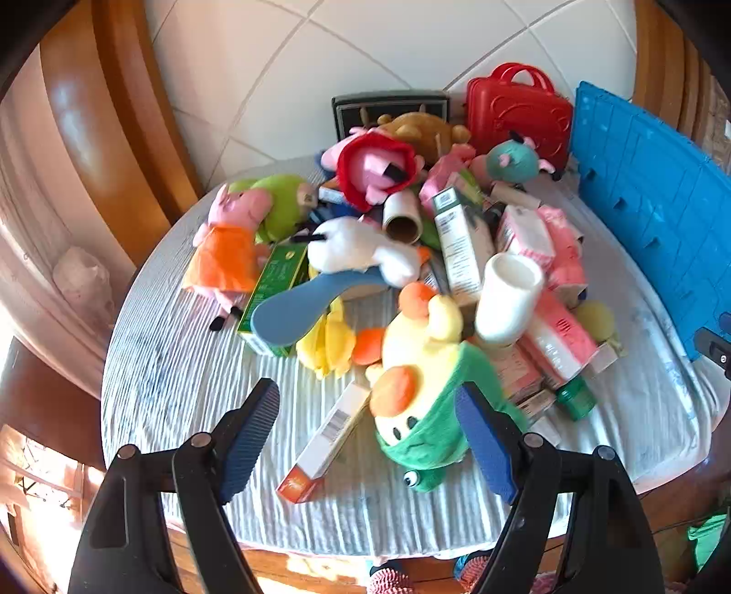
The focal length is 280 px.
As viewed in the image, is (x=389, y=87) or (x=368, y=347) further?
(x=389, y=87)

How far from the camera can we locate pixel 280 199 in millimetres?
428

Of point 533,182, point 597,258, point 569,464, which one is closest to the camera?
point 569,464

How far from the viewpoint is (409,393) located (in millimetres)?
207

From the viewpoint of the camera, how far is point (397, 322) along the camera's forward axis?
0.938ft

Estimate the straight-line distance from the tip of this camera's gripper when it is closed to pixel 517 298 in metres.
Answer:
0.141

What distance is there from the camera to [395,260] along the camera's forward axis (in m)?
0.277

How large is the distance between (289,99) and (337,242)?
0.643 m

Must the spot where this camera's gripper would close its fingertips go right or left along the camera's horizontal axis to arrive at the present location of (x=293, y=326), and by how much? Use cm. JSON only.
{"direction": "left", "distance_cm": 6.9}

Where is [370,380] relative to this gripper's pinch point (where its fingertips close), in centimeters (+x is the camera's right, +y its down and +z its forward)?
(0.7, 4.5, 17.8)

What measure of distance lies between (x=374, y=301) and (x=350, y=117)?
0.467m

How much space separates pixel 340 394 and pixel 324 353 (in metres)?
0.054

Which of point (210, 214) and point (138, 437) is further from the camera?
point (210, 214)

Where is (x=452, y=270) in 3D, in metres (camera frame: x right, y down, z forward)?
(0.095, -0.042, 0.295)

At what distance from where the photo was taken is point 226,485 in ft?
0.203

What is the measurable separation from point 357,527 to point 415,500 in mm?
64

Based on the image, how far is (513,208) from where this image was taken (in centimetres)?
30.5

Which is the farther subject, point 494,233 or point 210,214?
point 210,214

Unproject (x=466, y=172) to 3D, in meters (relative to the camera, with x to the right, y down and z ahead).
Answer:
(0.166, -0.225, 0.399)

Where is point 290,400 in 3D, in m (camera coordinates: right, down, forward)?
(-0.087, 0.107, 0.312)

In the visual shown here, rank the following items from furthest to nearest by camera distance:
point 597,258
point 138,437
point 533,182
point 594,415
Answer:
point 533,182 → point 597,258 → point 138,437 → point 594,415

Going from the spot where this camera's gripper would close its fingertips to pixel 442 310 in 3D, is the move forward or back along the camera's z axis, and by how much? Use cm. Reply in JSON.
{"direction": "forward", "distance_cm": 12.0}

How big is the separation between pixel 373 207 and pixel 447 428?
313 millimetres

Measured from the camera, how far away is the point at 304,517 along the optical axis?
0.227 meters

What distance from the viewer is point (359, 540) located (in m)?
0.209

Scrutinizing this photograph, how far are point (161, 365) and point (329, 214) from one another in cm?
35.9

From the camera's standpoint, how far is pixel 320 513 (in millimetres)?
229
